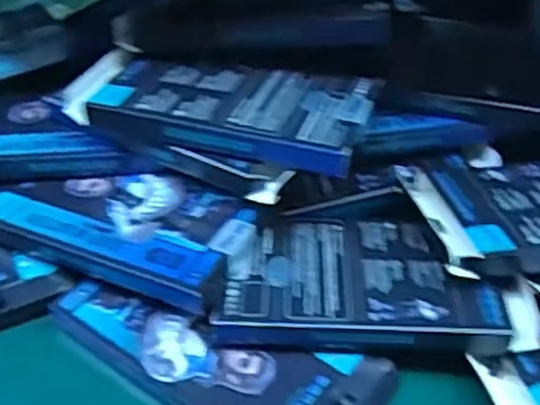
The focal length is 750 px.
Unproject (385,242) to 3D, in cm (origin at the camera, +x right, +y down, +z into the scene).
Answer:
(7.0, 2.4, 45.2)

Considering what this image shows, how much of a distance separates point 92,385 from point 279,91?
0.20m

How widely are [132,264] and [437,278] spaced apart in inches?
6.78

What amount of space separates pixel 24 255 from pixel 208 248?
120 millimetres

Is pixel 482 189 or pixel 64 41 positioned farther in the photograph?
pixel 64 41

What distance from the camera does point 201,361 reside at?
1.341 feet

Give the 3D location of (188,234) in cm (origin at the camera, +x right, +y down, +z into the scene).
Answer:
(-4.8, 1.9, 44.2)

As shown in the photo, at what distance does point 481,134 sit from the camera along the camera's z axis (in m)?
0.49

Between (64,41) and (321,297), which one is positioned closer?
(321,297)

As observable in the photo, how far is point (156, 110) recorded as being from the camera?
442 millimetres

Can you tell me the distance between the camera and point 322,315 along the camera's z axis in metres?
0.41

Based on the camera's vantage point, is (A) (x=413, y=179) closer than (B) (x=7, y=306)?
No

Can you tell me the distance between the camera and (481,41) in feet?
1.77

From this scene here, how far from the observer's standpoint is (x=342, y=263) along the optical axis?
0.44m

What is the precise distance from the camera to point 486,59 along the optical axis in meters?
0.51

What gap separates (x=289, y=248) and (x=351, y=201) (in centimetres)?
6.1

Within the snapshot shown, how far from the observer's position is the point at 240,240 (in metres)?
0.43

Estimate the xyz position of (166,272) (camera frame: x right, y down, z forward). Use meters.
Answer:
(-0.056, 0.038, 0.408)

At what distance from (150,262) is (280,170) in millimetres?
89

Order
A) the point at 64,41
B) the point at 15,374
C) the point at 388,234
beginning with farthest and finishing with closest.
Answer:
the point at 64,41
the point at 388,234
the point at 15,374

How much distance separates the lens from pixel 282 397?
15.55 inches

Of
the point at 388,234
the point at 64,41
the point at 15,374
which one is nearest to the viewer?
the point at 15,374

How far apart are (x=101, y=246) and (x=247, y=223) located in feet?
0.28
